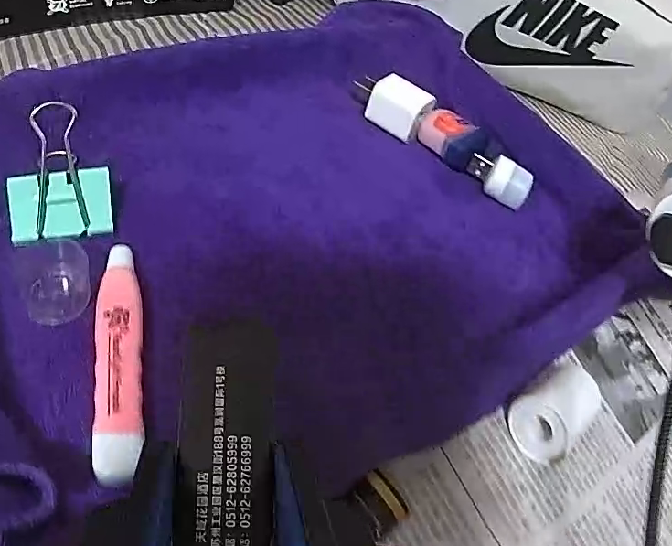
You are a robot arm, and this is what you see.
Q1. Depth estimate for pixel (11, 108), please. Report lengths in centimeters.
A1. Looks like 20.7 cm.

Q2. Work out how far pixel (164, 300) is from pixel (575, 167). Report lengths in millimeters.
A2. Around 240 mm.

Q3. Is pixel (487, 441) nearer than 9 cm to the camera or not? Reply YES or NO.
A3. NO.

